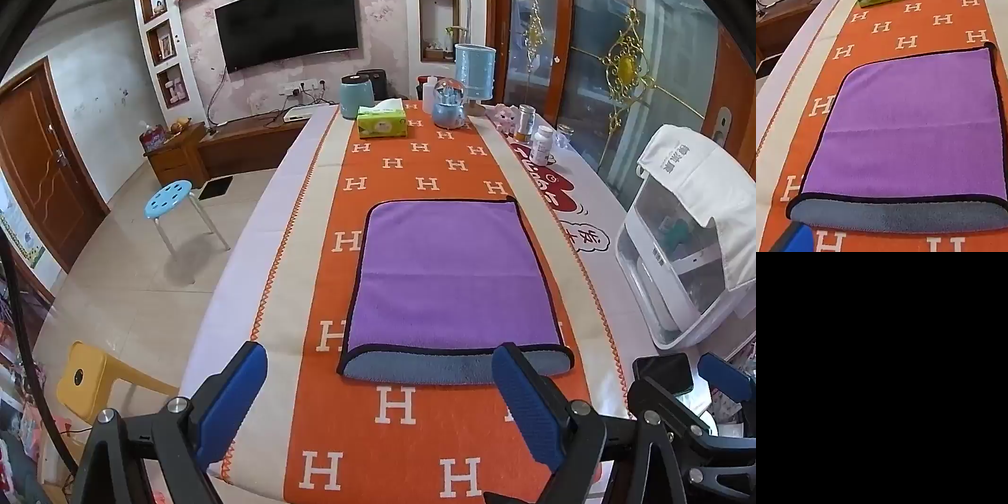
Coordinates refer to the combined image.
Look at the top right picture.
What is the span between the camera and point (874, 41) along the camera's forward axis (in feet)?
2.127

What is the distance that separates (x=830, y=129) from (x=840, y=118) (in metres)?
0.026

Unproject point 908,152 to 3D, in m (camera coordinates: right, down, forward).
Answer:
(0.036, 0.037, 0.405)

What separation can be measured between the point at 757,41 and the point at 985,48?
2.454m

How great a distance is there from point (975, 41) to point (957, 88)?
0.497 ft

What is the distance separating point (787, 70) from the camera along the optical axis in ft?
2.244

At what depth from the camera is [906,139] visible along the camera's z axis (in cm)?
42.1

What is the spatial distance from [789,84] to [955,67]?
14.54 inches

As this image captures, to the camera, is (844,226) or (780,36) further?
(780,36)

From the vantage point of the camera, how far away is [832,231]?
360 mm

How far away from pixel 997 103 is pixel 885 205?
0.228 m

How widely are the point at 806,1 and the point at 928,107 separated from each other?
2150mm

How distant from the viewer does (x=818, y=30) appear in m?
0.789

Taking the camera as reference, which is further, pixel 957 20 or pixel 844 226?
pixel 957 20

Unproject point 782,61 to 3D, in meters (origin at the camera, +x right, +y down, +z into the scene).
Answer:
(-0.269, -0.170, 0.729)

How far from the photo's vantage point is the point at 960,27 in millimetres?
594

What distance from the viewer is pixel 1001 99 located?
16.56 inches

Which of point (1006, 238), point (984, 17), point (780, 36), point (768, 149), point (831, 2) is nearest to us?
point (1006, 238)

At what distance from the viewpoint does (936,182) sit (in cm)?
35.9

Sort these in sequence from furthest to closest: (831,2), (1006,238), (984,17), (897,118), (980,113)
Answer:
(831,2) → (984,17) → (897,118) → (980,113) → (1006,238)

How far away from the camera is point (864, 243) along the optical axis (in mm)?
338

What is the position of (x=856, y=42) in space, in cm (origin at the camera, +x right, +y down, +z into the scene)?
(-6.5, -19.5, 66.9)

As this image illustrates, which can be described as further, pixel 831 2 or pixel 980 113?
pixel 831 2
